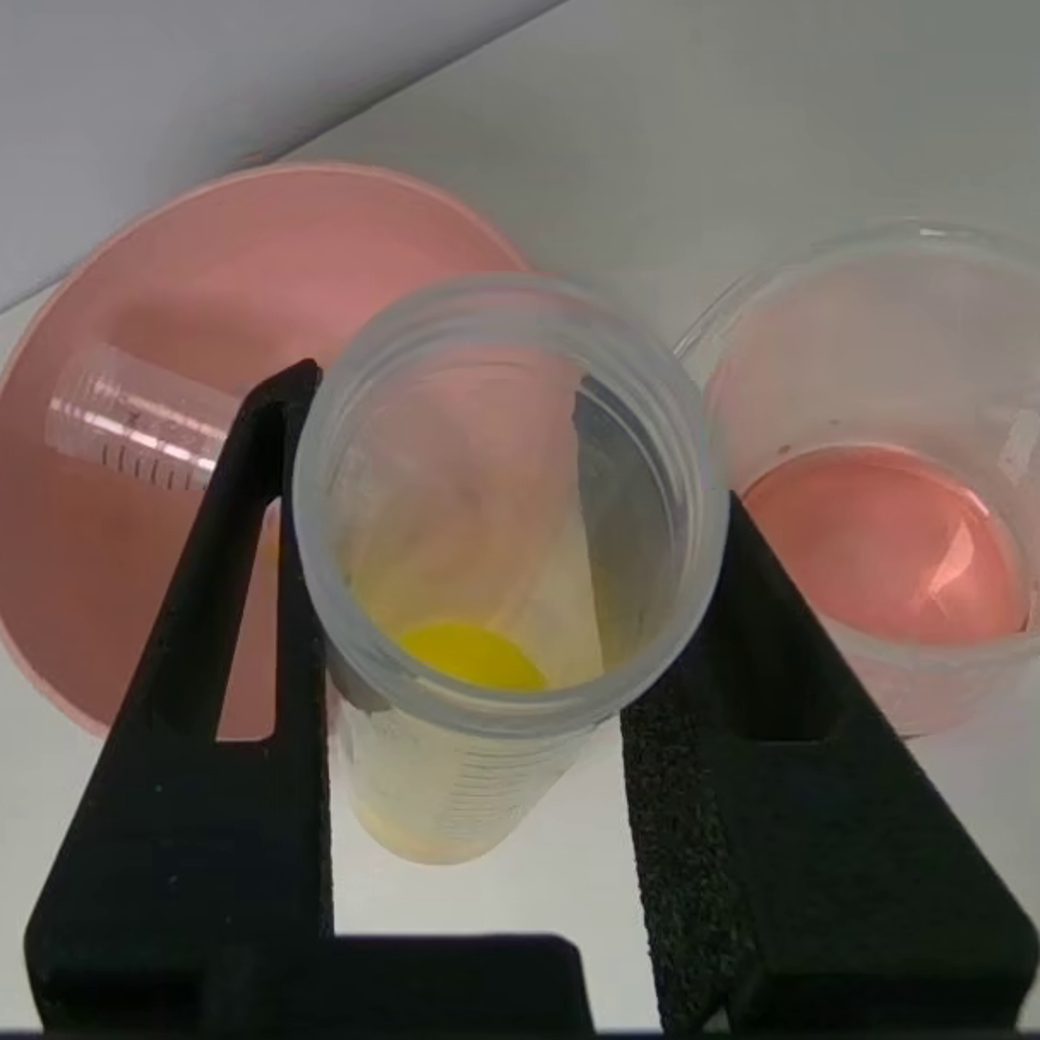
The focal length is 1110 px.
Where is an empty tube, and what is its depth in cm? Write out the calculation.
Location: (132, 425)
Edges: (117, 470), (158, 369)
Apparent size = √((158 − 117)² + (470 − 369)²) = 109 px
True size ≈ 2.9 cm
Distance from the camera = focal length × true size ÷ apparent size = 1110 × 2.9 ÷ 109 = 29.5 cm
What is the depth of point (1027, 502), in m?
0.272
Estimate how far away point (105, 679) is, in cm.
26.6
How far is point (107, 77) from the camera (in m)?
0.327
